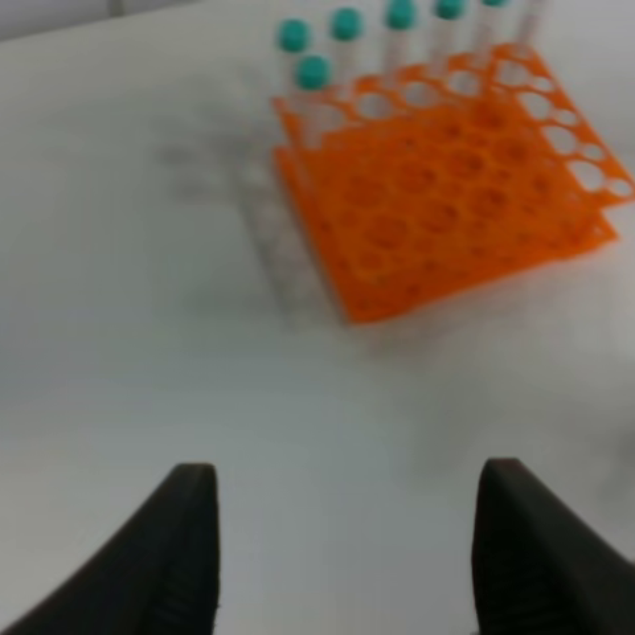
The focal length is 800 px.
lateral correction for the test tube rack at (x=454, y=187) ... right
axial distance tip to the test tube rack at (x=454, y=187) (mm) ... 423
